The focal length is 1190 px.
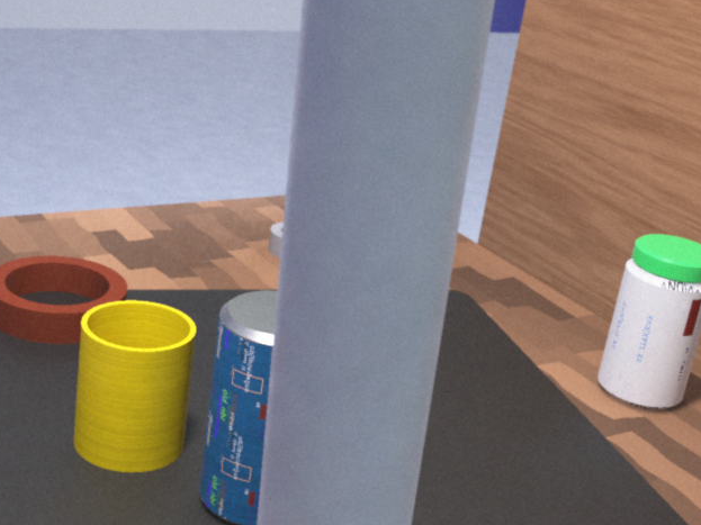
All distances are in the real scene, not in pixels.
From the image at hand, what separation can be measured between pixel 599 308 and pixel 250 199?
15.03 inches

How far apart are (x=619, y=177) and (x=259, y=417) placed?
2.224ft

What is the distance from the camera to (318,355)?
0.29 m

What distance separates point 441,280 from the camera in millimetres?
289

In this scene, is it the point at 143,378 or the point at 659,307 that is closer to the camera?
the point at 143,378

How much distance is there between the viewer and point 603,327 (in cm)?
101.3

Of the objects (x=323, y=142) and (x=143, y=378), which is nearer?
(x=323, y=142)

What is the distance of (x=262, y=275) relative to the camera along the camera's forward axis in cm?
100.9

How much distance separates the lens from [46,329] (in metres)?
0.83

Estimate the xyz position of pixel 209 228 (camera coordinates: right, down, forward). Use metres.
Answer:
(-0.129, -0.031, 1.092)

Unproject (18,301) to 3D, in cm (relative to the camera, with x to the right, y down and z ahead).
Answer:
(-23.5, 2.8, 83.8)

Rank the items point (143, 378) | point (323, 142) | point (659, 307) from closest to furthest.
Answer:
point (323, 142) < point (143, 378) < point (659, 307)

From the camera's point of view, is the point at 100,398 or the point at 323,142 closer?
the point at 323,142

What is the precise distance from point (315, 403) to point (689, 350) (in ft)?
2.05

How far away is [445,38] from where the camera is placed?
0.835ft

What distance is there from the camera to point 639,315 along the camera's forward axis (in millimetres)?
857

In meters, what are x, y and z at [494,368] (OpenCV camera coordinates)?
(0.109, 0.080, 0.907)

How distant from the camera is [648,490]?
0.77m

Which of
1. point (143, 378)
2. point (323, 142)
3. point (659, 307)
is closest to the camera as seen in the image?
point (323, 142)

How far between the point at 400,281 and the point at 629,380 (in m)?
0.63

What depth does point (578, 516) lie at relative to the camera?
733 mm

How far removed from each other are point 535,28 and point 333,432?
1.06 m

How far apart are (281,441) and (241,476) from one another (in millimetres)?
357
